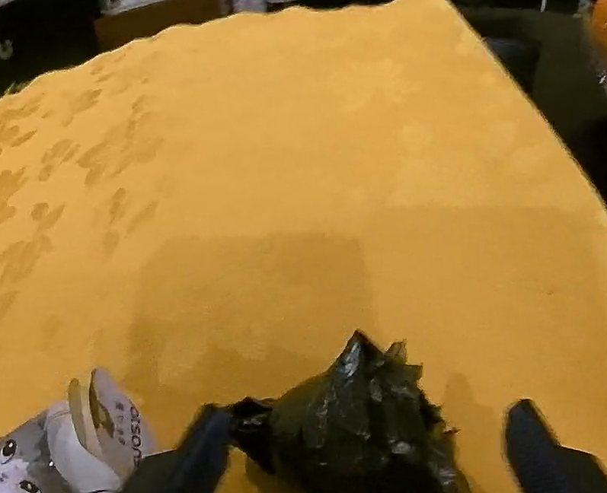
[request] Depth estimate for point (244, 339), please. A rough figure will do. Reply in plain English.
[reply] Its depth is about 16cm.
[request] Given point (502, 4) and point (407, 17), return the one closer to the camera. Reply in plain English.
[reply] Point (407, 17) is nearer.
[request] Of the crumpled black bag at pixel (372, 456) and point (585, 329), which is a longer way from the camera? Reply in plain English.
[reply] Probably point (585, 329).
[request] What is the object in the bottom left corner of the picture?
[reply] It looks like a pale package or wrapper with a cartoon face and some lettering printed on it.
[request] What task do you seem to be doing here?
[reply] Picking something up off a table
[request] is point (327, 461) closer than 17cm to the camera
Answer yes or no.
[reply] yes
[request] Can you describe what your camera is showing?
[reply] A crumpled black plastic bag sits between two dark gripper fingers on a yellow-orange surface, with a pale printed item at the lower left and a dark, cluttered background.
